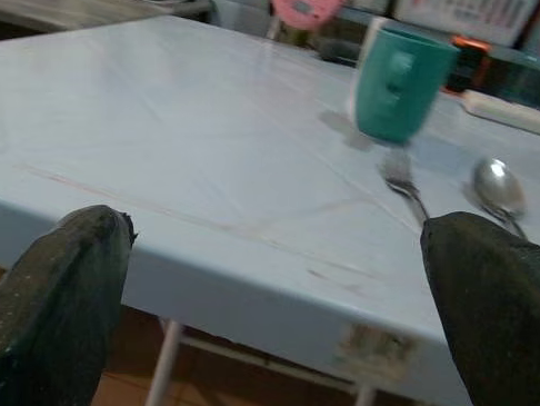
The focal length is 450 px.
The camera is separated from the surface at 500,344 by 74mm.
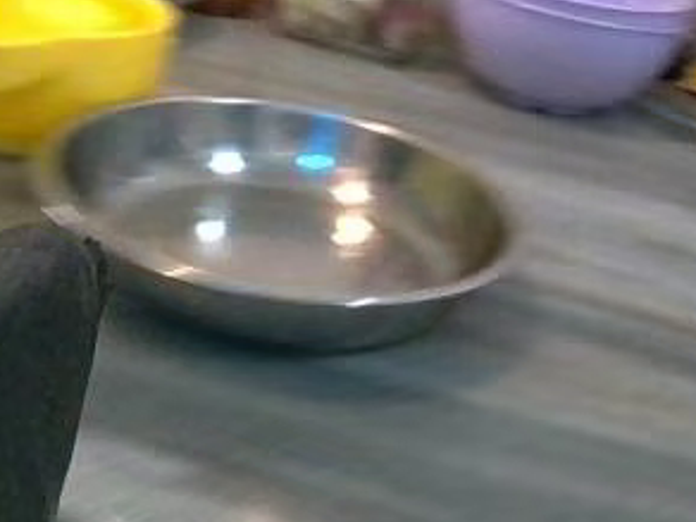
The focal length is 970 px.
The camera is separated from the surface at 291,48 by 591mm.
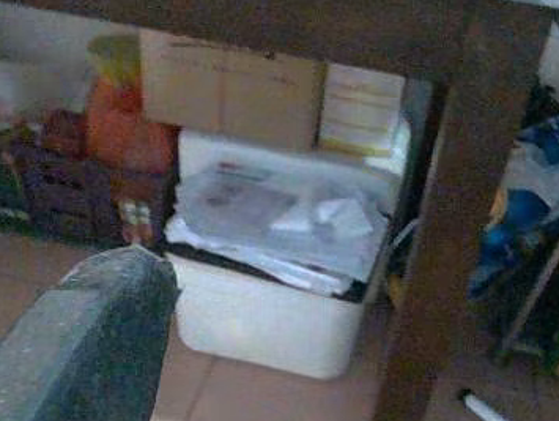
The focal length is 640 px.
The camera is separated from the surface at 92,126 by 1209mm.
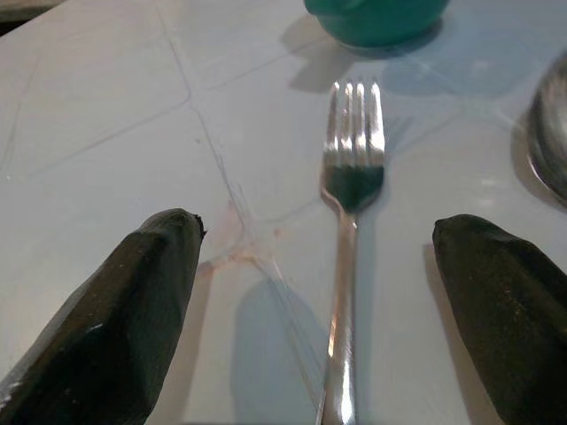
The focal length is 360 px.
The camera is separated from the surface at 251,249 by 119mm.
